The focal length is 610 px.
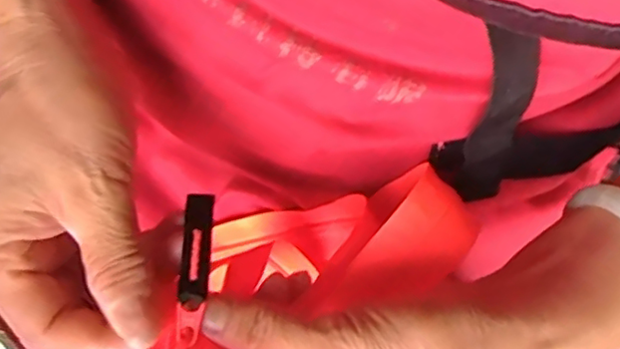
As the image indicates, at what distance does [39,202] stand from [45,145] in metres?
0.020

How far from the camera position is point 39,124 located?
0.700 ft

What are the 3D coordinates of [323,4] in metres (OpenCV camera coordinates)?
(0.005, -0.065, 0.232)

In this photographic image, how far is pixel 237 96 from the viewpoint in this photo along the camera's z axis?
261 mm

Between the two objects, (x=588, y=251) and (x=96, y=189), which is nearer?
(x=96, y=189)

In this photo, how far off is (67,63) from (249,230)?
0.504ft

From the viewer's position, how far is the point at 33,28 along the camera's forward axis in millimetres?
219

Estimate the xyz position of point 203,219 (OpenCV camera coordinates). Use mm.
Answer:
(-43, 18, 249)

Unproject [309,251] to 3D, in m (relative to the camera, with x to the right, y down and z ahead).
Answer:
(0.000, 0.042, 0.335)

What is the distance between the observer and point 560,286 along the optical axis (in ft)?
0.753

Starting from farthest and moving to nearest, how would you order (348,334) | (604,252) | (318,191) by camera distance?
(318,191) > (604,252) > (348,334)

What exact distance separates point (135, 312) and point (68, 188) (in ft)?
0.164

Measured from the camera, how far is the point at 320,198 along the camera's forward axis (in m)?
0.315

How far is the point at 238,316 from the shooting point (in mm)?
226

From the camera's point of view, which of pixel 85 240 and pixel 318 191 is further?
pixel 318 191

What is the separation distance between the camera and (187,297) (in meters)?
0.228

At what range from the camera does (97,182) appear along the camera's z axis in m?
0.215

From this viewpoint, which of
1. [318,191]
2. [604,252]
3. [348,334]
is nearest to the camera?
[348,334]

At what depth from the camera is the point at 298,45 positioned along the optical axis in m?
0.241

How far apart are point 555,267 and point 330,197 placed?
0.383 ft

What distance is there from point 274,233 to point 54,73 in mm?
158

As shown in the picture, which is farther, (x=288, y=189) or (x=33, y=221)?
(x=288, y=189)

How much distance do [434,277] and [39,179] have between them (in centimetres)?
15.4
